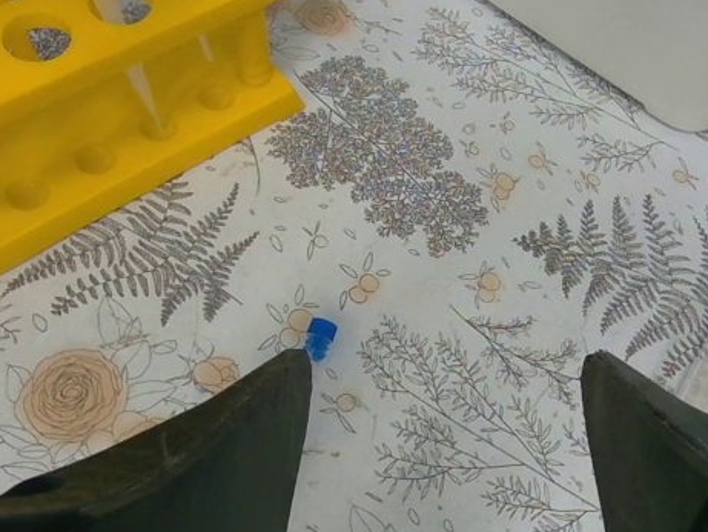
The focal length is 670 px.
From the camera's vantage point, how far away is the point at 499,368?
31.0 centimetres

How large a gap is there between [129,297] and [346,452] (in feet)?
0.388

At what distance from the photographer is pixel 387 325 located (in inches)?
12.38

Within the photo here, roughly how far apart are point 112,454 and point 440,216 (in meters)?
0.264

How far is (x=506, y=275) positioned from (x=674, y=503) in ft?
0.820

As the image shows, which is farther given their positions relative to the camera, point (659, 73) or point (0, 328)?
point (659, 73)

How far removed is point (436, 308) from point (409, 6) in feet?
0.623

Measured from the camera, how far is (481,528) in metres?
0.280

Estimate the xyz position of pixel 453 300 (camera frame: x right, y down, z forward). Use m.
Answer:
(0.049, 0.017, 0.322)

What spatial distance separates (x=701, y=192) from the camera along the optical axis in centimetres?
36.2

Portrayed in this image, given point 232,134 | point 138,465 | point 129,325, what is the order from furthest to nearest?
point 232,134, point 129,325, point 138,465

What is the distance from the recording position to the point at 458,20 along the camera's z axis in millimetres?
396

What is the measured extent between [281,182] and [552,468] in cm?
19.0

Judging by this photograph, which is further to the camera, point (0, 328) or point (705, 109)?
point (705, 109)

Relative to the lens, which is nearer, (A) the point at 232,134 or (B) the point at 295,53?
(A) the point at 232,134

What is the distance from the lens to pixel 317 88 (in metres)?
0.366

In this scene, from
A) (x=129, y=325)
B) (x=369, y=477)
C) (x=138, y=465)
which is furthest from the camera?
(x=129, y=325)

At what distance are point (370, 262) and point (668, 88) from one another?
0.645 feet

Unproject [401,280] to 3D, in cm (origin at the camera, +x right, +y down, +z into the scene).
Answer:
(2.4, 0.7, 32.5)

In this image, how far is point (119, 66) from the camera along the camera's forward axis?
25.9cm

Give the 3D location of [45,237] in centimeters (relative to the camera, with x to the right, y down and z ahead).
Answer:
(-13.3, -1.2, 31.1)

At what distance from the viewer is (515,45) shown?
0.393 meters

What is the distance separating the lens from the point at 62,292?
1.016ft
